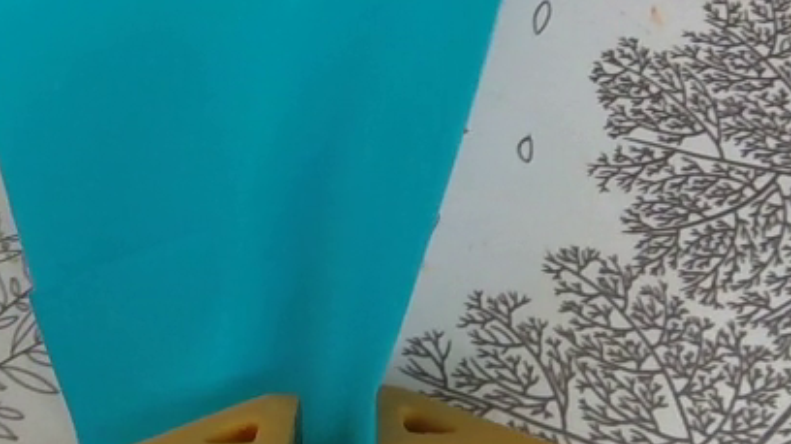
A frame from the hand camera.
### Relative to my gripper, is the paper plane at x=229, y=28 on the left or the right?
I'd say left.

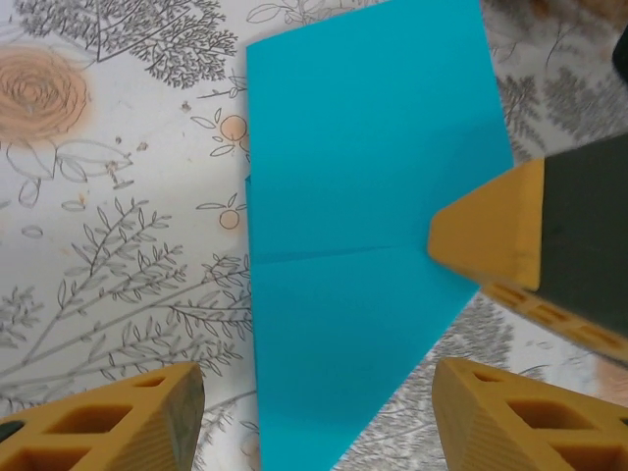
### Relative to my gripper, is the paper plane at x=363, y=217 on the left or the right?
I'd say right.

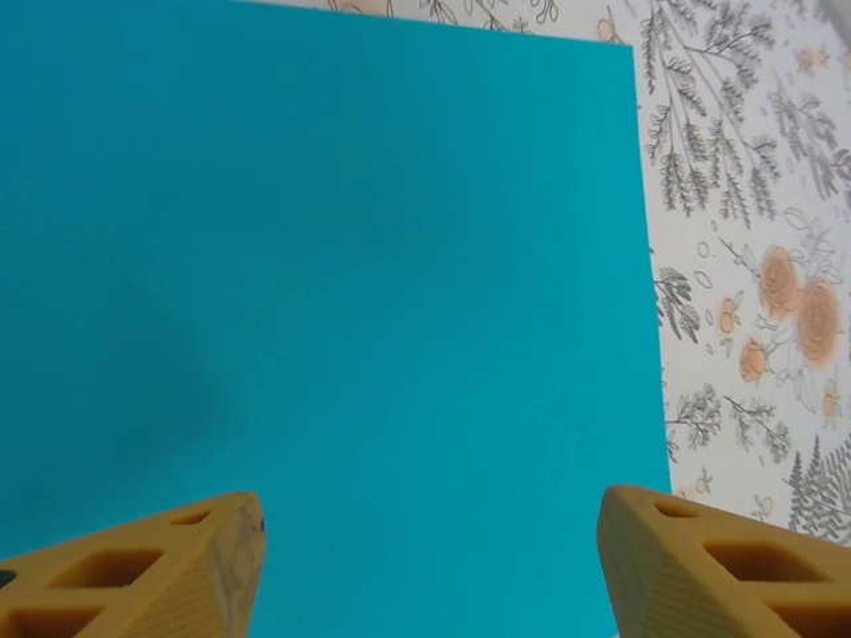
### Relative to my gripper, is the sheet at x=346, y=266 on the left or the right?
I'd say left.

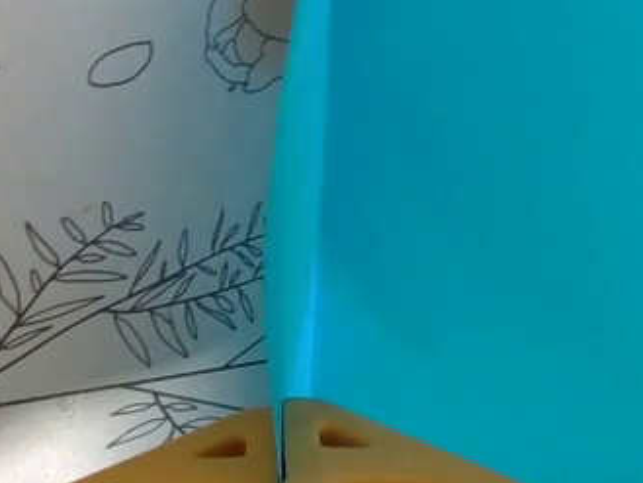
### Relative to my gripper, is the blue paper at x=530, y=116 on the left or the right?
I'd say right.

